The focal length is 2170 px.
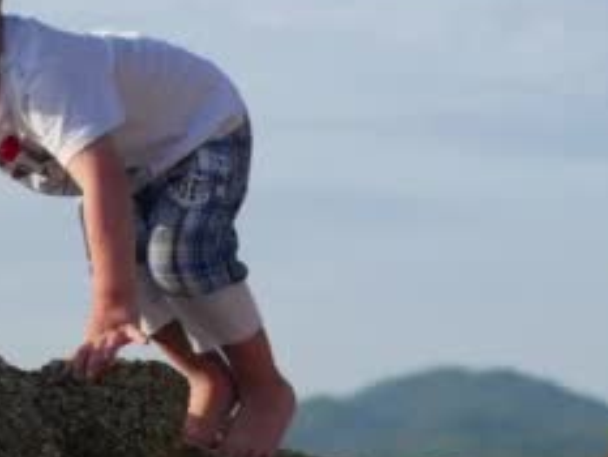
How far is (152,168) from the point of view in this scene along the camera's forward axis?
5.07 m

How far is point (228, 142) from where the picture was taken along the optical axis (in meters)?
5.12

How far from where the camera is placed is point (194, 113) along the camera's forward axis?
5.07 meters

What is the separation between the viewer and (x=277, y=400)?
16.5ft

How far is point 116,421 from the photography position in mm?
3708

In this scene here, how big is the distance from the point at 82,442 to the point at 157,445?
0.13 metres

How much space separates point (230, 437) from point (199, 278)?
51 cm

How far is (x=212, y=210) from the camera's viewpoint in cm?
506

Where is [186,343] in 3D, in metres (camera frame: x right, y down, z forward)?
(-0.28, 0.28, 5.26)

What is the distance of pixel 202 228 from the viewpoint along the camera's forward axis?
16.6 feet

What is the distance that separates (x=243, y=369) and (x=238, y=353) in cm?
4

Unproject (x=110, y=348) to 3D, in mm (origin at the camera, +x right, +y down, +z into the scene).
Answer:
(-343, 214, 3882)

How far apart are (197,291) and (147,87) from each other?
48cm

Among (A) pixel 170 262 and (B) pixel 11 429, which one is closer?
(B) pixel 11 429

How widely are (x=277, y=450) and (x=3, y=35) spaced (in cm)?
110

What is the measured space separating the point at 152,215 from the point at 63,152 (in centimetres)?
42

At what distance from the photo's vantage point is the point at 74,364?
12.5ft

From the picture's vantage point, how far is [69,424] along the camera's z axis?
369 centimetres

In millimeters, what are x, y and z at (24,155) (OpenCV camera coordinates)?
(-631, -165, 4964)
